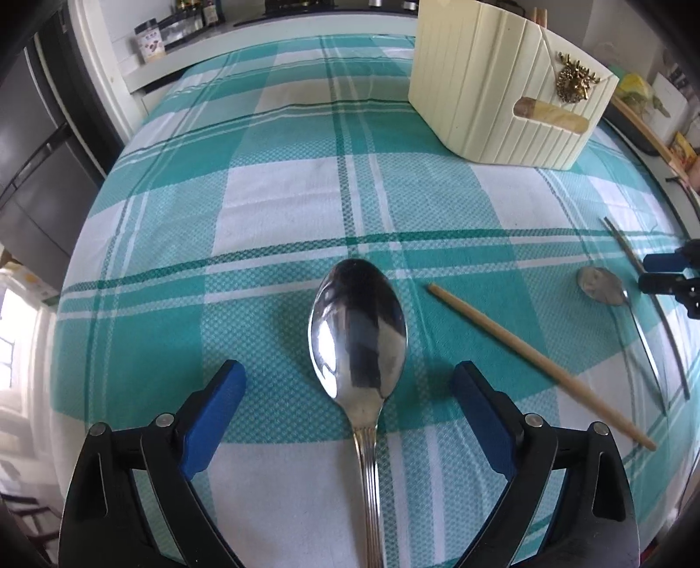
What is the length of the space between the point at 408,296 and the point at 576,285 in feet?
0.402

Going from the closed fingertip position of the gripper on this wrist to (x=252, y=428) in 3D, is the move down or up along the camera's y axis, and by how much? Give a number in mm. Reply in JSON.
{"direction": "down", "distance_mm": 26}

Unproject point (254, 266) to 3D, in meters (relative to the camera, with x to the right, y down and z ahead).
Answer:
(-0.049, -0.012, 0.137)

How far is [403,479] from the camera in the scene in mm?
92

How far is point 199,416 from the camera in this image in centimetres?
7.2

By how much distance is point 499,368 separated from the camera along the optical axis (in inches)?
4.42

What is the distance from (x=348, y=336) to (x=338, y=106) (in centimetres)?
21.8

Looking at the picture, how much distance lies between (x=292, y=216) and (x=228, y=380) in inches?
3.81

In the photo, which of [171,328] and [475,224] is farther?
[475,224]

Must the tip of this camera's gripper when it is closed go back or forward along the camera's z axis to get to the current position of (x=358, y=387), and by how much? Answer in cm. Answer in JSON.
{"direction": "back", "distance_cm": 3.1}

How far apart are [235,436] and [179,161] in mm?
218

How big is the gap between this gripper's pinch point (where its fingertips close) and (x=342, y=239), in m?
0.063

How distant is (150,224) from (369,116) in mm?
199

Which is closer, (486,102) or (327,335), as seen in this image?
(327,335)

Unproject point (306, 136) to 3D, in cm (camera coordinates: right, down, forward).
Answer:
(-3.2, -12.0, 18.7)

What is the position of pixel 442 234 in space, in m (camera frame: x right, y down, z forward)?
(0.054, -0.031, 0.145)

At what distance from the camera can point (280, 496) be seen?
89mm

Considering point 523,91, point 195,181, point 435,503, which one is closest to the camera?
point 435,503

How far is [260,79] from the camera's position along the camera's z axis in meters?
0.258

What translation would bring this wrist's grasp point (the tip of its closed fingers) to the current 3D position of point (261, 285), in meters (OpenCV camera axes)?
(-0.043, -0.037, 0.001)

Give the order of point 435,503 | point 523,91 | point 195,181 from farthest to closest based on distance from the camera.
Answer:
point 195,181
point 523,91
point 435,503

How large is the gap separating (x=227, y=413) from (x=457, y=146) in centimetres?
22.0

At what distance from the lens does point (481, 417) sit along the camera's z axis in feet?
0.265

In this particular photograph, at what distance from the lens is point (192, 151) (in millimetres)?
188

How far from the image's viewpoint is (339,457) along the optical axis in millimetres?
97

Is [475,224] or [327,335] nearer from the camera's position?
[327,335]

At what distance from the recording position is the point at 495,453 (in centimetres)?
6.6
